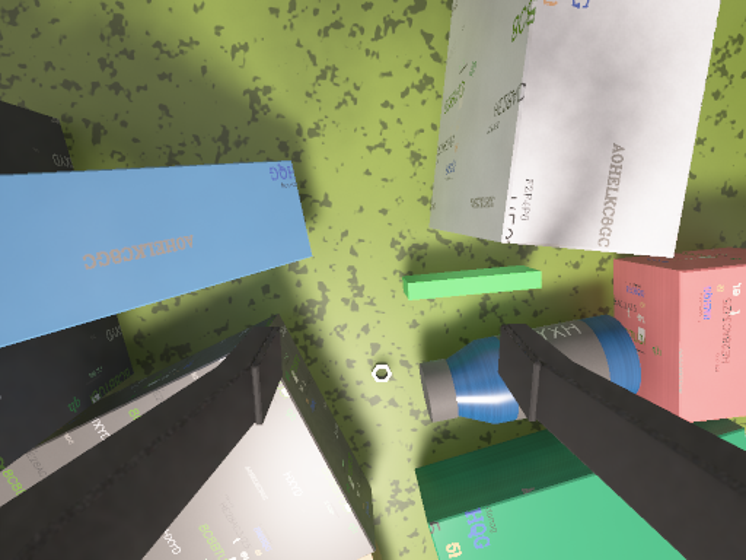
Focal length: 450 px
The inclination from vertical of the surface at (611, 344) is 52 degrees.
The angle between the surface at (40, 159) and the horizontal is 90 degrees.
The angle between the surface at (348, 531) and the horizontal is 0 degrees.
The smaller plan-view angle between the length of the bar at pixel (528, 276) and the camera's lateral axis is 5 degrees.
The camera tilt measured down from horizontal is 81 degrees.
